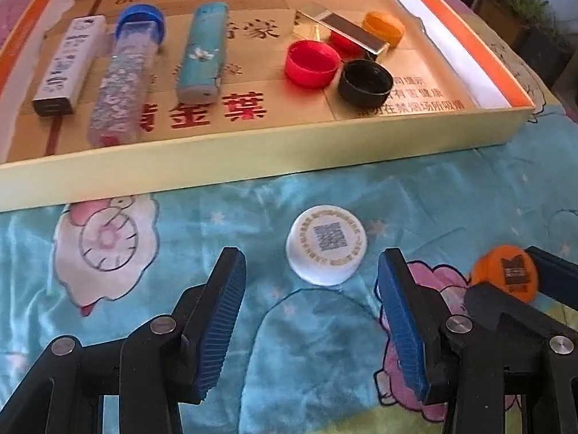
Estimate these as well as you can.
1. Would a robot that believes the teal lighter is further right than the white cap near (325, 244) in this view be mistaken?
yes
2. Which way would a fan aimed from the teal lighter at the white cap near (325, 244) push the air, left or right as seen by the camera?
right
